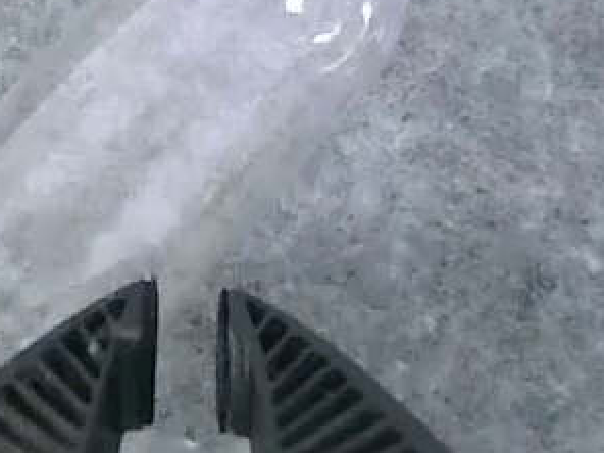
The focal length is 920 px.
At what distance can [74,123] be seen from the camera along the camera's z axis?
0.162 metres

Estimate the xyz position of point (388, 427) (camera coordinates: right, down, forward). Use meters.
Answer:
(0.010, 0.023, 0.106)

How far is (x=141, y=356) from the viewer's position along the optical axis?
0.120 meters

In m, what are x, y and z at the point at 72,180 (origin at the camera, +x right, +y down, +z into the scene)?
(-0.040, -0.008, 0.160)

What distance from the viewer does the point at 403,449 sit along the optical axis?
103 mm

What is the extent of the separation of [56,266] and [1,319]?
0.50 inches

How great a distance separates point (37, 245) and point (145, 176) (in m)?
0.022

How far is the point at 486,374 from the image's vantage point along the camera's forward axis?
0.162 metres

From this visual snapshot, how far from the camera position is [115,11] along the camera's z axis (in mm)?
169

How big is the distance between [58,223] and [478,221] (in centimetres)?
7.5

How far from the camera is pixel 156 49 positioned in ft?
0.544

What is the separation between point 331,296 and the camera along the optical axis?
0.163m

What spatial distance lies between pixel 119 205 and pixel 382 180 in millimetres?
48

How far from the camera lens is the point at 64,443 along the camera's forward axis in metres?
0.103

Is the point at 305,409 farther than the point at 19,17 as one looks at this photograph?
No

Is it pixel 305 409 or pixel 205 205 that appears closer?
pixel 305 409

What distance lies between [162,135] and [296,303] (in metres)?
0.038

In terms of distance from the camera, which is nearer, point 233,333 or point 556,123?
point 233,333

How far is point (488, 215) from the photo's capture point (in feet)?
0.553

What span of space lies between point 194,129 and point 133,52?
0.061ft

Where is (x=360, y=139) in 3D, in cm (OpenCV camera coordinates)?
(1.1, -1.6, 17.0)
